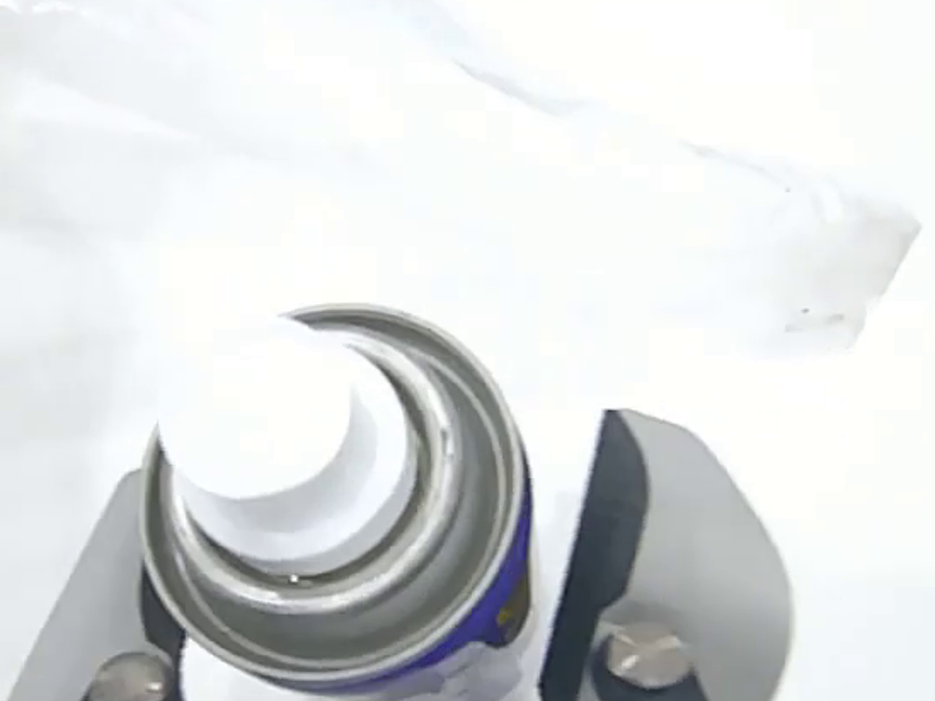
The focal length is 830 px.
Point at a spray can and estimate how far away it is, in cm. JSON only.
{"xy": [336, 484], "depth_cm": 7.1}
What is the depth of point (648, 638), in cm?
8.5
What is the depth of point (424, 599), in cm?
7.9
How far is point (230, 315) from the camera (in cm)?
21.0
